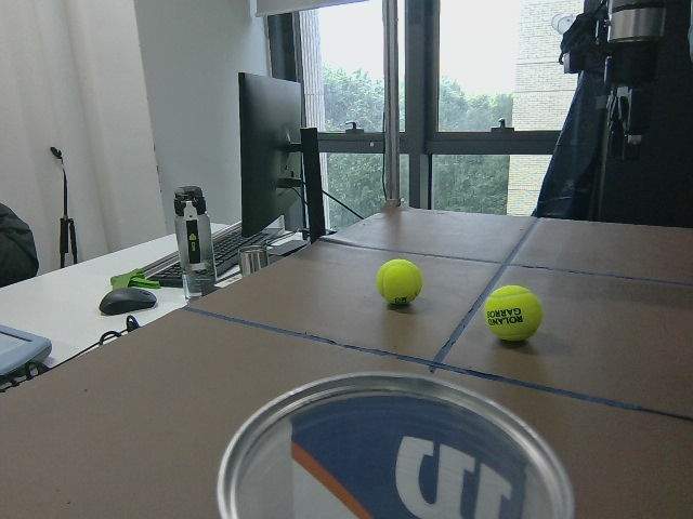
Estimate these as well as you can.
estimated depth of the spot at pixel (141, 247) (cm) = 151.8
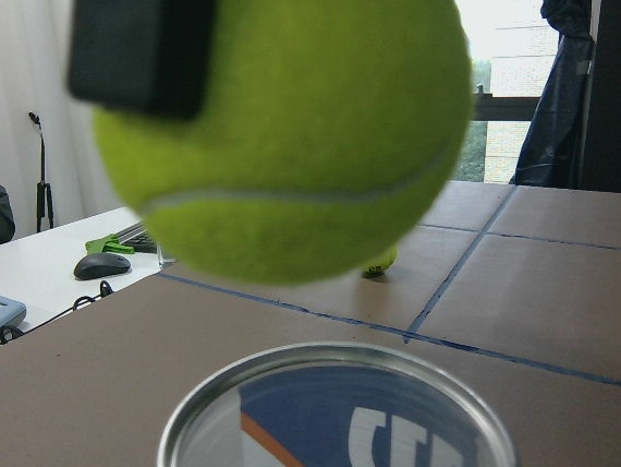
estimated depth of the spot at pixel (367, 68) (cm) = 13.3
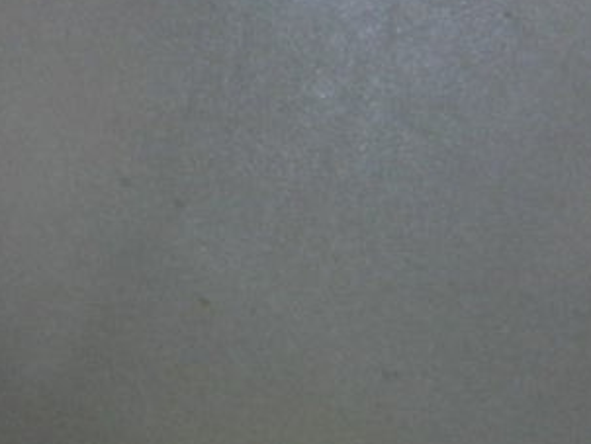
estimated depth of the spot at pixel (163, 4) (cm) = 18.2
